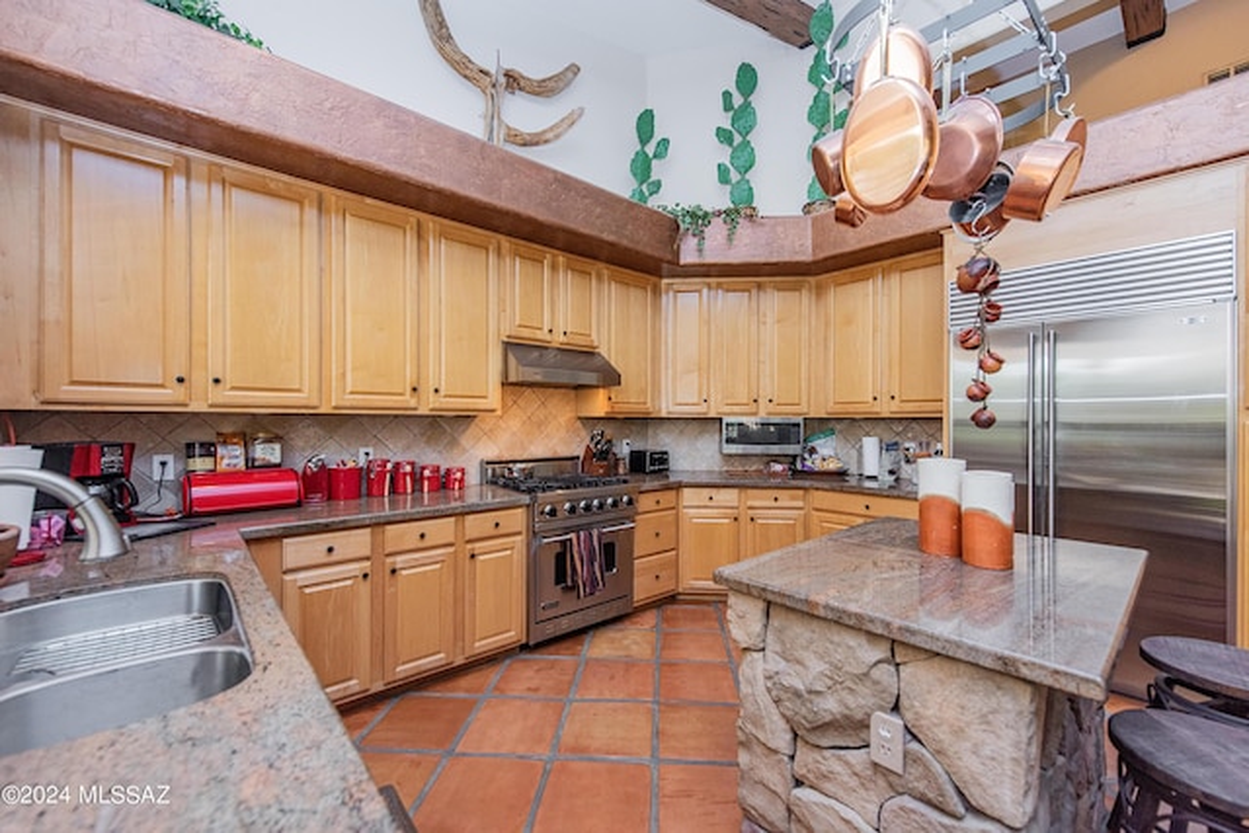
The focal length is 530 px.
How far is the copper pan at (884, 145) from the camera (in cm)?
126.5
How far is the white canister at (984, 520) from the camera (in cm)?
154.4
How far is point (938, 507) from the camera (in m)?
1.683
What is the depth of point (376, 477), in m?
2.893
